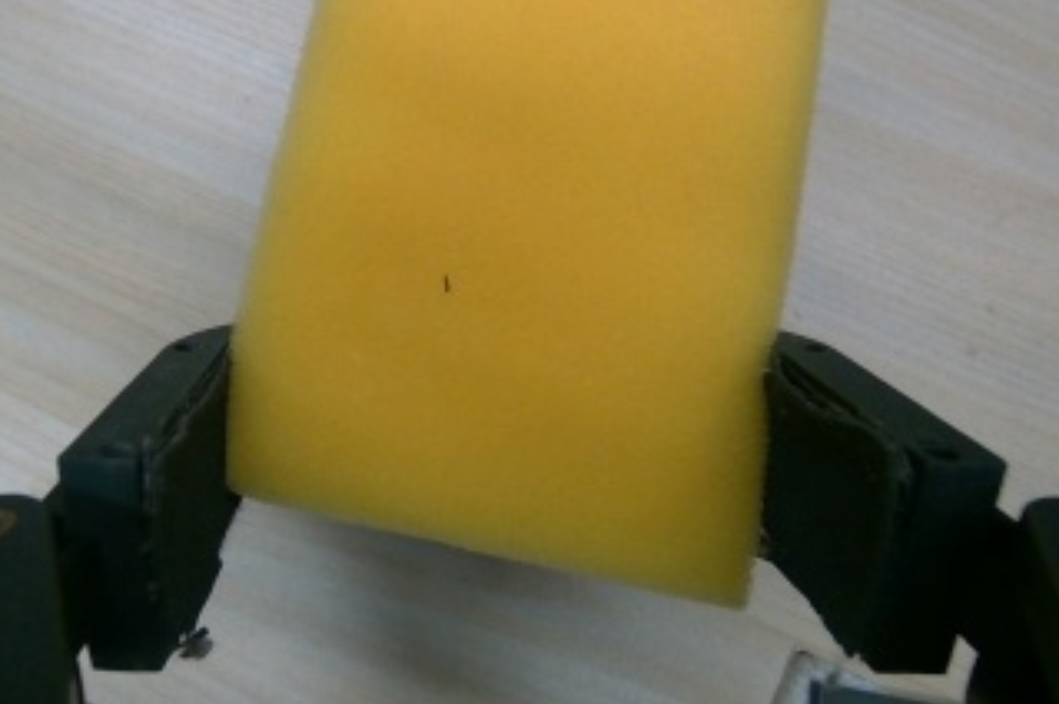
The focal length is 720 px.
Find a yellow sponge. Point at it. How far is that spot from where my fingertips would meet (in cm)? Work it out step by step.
Where the fingertips would meet: at (483, 380), depth: about 11.2 cm
Yellow sponge: at (502, 333), depth: about 8.9 cm
Ahead = object depth - fingertip depth = 8.9 - 11.2 = -2.3 cm
Right of the fingertips: about 0.1 cm
Down from the fingertips: about -0.7 cm
Distance = sqrt(ahead^2 + right^2 + down^2) = sqrt((-2.3)^2 + 0.1^2 + (-0.7)^2) = 2.4 cm
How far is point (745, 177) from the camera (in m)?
0.090
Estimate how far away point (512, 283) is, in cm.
9.0
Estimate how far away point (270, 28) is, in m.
0.176
